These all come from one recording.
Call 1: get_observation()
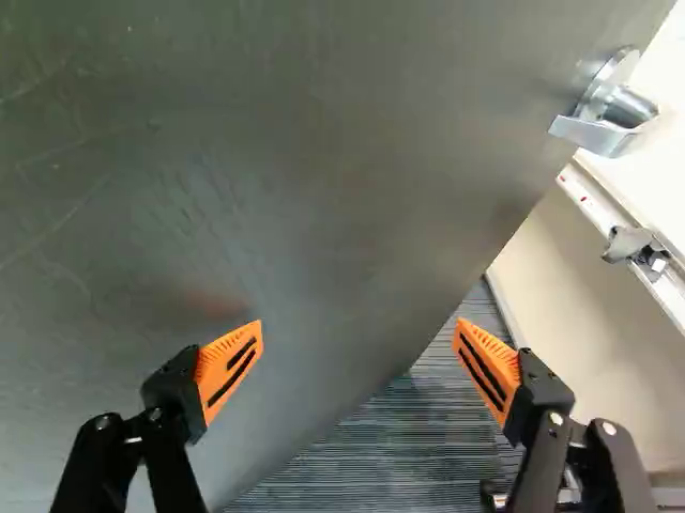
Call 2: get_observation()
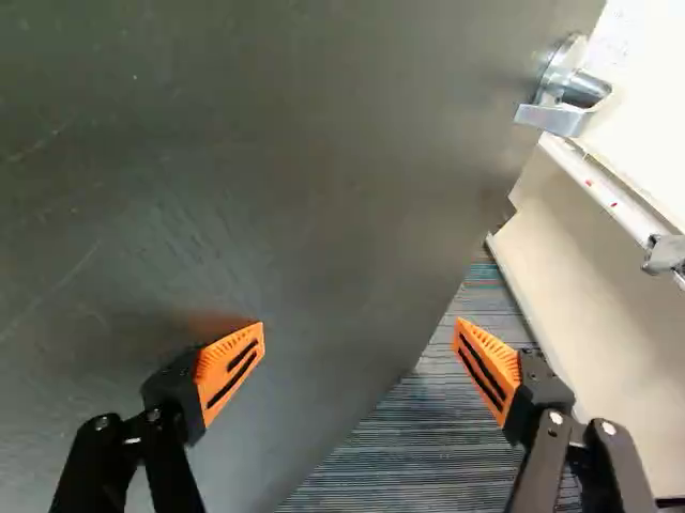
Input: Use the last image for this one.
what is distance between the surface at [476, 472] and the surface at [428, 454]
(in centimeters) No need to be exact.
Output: 16
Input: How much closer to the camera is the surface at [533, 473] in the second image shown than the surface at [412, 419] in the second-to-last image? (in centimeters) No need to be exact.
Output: 88
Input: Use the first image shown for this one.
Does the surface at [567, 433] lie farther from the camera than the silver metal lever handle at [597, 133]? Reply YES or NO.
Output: NO
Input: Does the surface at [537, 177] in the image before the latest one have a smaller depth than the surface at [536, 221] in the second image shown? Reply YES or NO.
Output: YES
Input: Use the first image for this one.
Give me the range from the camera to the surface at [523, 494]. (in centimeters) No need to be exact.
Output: 8
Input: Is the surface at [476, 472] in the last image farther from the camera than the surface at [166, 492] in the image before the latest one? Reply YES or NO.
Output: YES
